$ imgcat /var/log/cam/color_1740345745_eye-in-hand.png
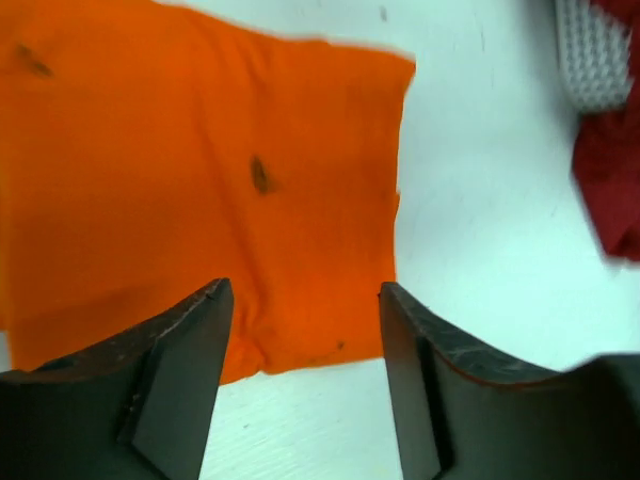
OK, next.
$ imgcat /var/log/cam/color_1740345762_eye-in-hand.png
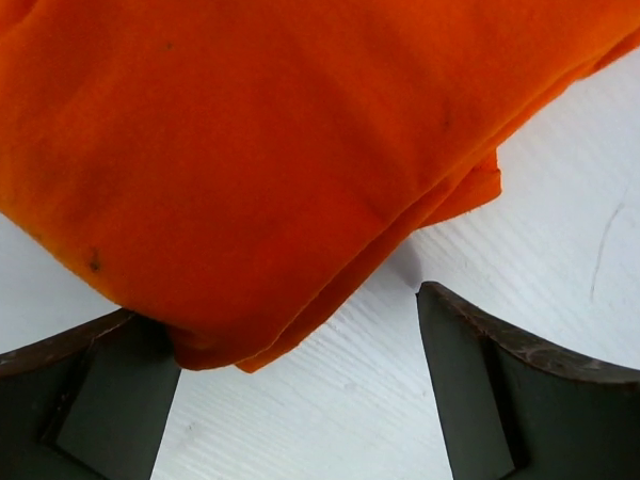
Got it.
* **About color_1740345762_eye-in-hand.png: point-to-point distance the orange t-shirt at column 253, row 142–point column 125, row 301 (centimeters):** 6
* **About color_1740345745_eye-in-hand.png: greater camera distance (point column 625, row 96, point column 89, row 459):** point column 625, row 96
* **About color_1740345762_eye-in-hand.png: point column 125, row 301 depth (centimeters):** 11
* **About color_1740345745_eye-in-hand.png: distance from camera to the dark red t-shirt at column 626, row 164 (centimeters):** 42
